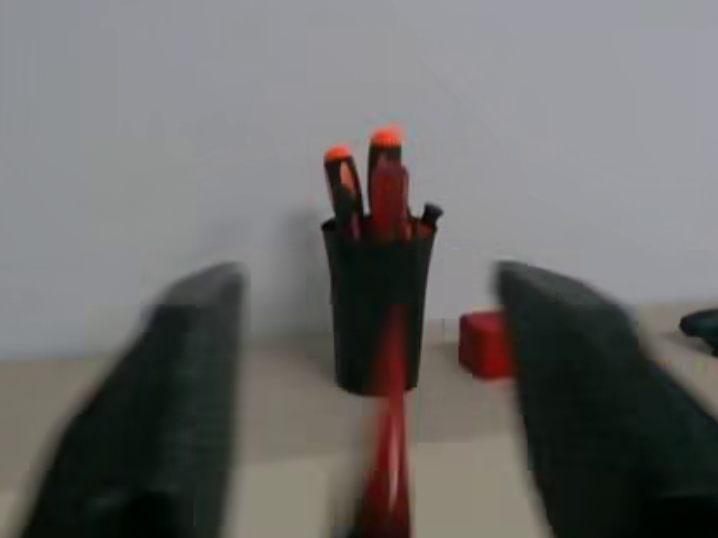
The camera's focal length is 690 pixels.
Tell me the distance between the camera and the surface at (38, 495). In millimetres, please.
64
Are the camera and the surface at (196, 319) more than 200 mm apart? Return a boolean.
False
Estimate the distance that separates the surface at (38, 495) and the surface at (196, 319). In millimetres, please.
24
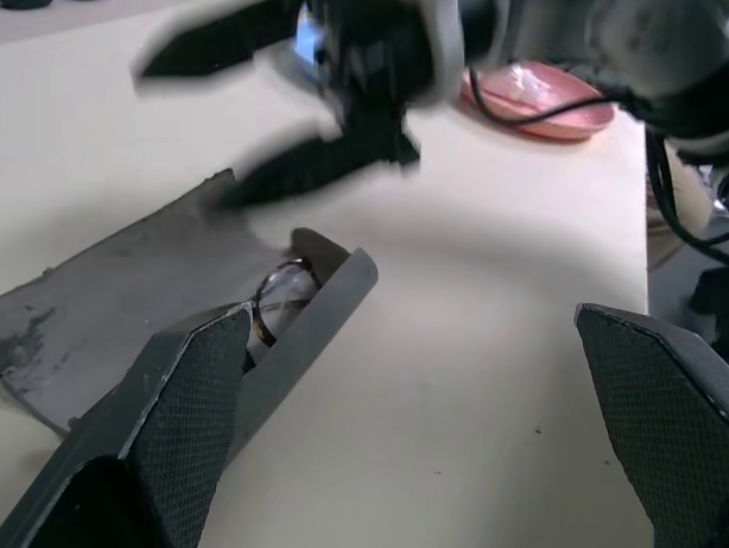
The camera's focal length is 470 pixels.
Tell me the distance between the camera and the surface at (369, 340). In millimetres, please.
263
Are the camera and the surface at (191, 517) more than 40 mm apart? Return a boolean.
True
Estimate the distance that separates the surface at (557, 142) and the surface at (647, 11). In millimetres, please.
334
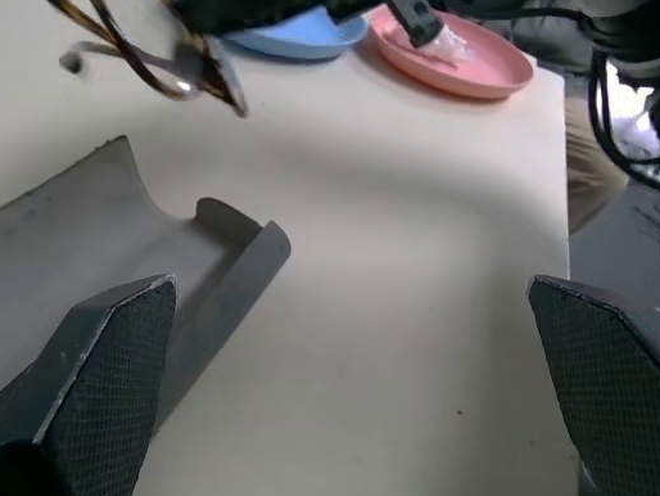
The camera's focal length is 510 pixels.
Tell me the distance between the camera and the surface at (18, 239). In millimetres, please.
231
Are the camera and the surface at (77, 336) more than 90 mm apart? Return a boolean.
False
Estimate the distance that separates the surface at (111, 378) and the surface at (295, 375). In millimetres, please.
178
